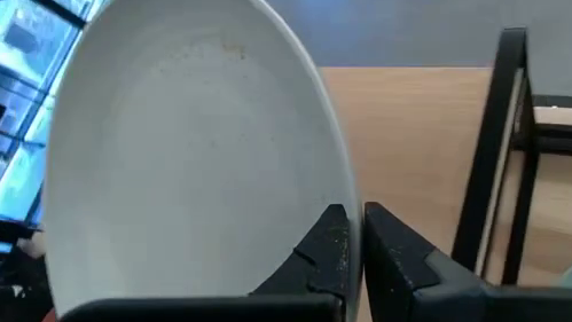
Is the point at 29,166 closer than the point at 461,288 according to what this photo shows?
No

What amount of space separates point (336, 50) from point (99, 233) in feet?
5.222

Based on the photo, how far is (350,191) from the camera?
0.095 metres

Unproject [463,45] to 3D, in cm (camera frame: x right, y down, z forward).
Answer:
(65.6, -42.8, 130.7)

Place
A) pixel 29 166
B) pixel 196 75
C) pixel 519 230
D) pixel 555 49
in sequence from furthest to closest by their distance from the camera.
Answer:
pixel 29 166 → pixel 555 49 → pixel 519 230 → pixel 196 75

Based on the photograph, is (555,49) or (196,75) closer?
(196,75)

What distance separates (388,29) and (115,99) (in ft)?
5.079

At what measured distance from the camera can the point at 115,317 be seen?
3.6 cm

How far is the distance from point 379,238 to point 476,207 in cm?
10.5

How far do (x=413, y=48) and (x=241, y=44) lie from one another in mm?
1456

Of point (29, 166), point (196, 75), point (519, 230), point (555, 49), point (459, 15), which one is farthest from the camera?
point (29, 166)

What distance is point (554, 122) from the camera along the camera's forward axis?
0.974 feet

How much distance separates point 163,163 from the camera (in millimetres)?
173

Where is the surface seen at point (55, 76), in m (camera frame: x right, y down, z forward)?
(-1.682, -0.625, 2.869)

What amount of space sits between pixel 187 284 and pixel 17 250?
703 millimetres

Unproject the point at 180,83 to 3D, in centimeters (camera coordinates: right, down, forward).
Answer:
(-4.4, -3.3, 16.0)

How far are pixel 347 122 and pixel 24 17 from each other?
10.371ft

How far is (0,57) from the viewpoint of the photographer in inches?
103.80

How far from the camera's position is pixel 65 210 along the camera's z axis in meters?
0.196

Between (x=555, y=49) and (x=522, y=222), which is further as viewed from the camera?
(x=555, y=49)

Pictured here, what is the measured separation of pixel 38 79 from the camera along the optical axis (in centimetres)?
280.7

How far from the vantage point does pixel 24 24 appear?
267.3cm

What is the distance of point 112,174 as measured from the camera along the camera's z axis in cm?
19.1
